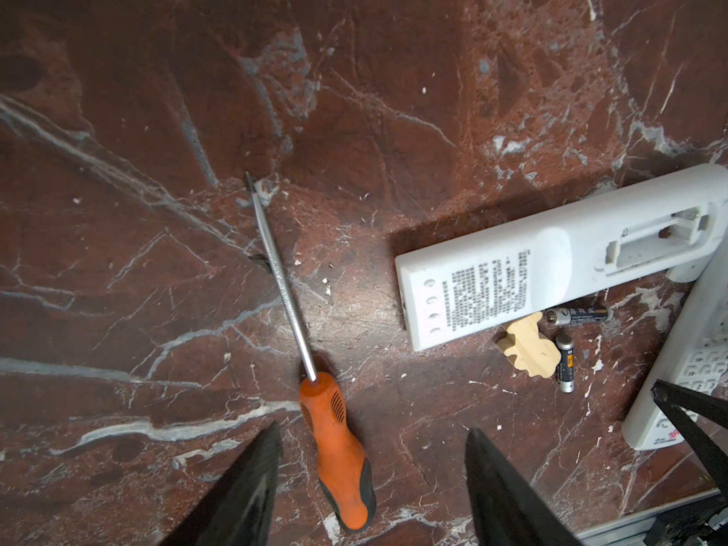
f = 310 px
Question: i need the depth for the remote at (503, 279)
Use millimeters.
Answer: Roughly 147 millimeters from the viewpoint.

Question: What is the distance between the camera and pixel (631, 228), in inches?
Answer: 5.9 inches, roughly.

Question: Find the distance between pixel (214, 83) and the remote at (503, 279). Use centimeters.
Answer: Roughly 14.3 centimeters in a straight line.

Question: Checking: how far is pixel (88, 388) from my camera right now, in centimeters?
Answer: About 14.7 centimeters from the camera.

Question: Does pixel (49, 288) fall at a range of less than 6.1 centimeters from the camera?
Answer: Nope.

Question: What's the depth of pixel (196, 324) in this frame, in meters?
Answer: It's about 0.145 meters away.

